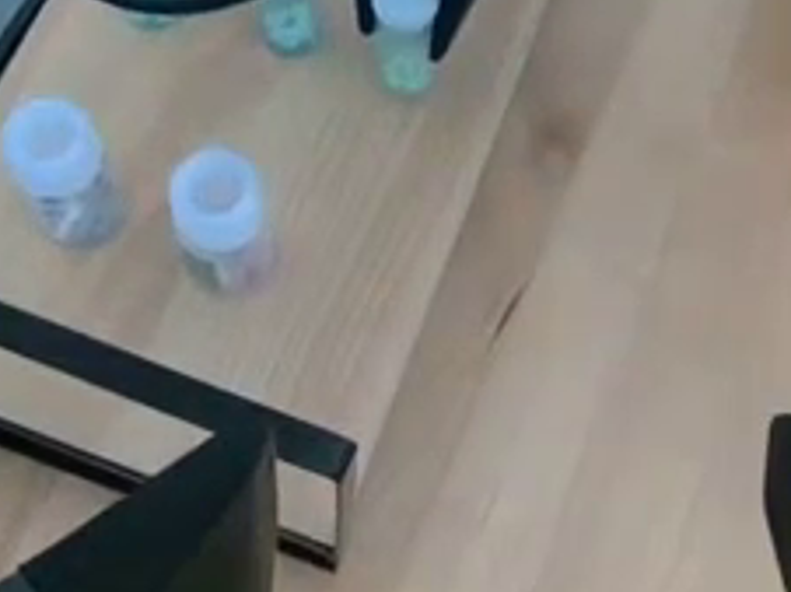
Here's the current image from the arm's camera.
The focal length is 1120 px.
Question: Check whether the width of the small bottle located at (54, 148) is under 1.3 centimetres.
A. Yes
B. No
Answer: B. No

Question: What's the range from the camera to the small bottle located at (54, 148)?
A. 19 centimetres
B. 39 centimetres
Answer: B. 39 centimetres

